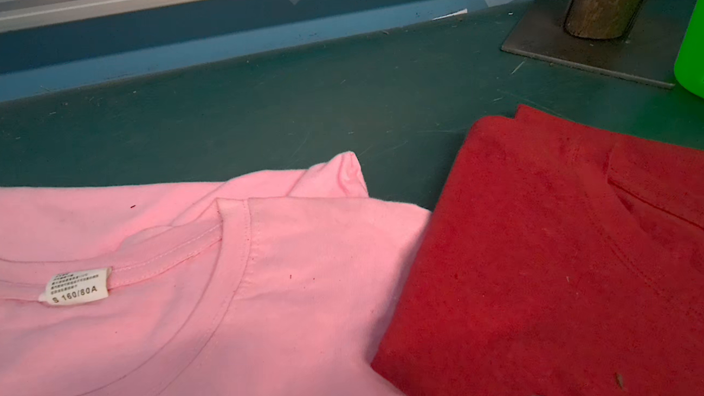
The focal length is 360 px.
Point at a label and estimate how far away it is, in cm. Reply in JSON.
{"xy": [73, 288], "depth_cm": 19.1}
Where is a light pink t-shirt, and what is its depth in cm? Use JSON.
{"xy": [236, 326], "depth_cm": 17.1}
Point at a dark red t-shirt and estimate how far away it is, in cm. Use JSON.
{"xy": [579, 295], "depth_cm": 17.3}
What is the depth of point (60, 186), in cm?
25.0
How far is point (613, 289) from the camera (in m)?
0.18
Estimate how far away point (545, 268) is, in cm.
18.2
